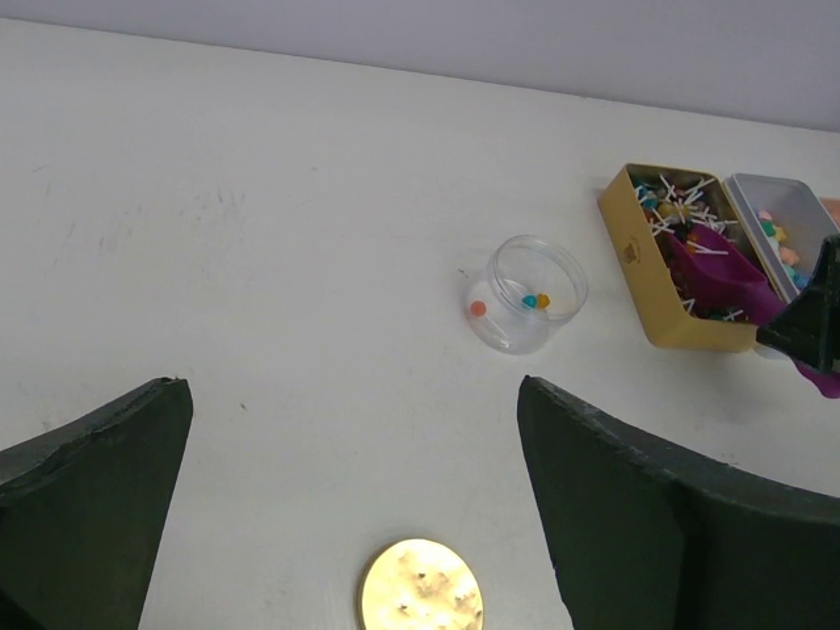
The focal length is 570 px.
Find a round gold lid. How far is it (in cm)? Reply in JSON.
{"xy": [420, 591], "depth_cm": 36.9}
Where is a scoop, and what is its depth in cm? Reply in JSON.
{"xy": [726, 281], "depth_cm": 51.3}
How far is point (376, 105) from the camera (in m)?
0.633
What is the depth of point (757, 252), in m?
0.545
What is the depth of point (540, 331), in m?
0.472
